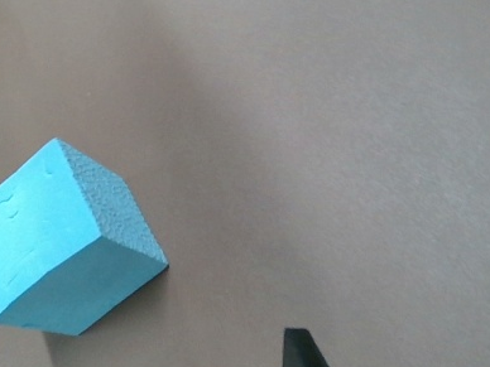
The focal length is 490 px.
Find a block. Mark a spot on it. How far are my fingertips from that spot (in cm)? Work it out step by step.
Where the fingertips would meet: at (143, 338), depth ≈ 16.4 cm
Block: at (62, 244), depth ≈ 19.9 cm
Ahead = object depth − fingertip depth = 19.9 − 16.4 = 3.5 cm
Right of the fingertips ≈ -3.5 cm
Down from the fingertips ≈ -2.6 cm
Straight-line distance = √(ahead² + right² + down²) = √(3.5² + (-3.5)² + (-2.6)²) = 5.6 cm
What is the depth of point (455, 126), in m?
0.206
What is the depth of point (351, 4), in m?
0.250
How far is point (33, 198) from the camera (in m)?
0.215
